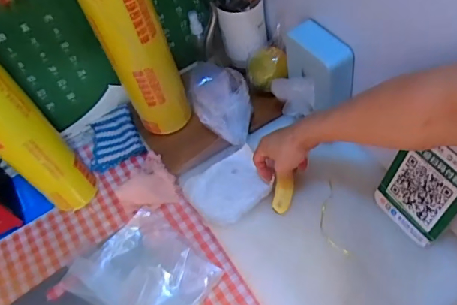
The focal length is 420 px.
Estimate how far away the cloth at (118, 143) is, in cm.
84.3
